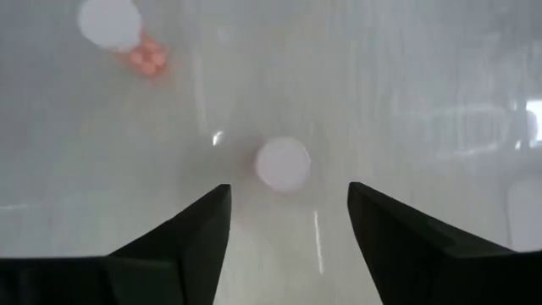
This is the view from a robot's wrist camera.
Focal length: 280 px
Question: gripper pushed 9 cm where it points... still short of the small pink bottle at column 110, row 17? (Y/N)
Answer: N

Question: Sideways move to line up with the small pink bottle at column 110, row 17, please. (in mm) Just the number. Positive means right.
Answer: -85

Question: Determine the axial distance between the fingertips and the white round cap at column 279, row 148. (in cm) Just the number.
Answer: 3

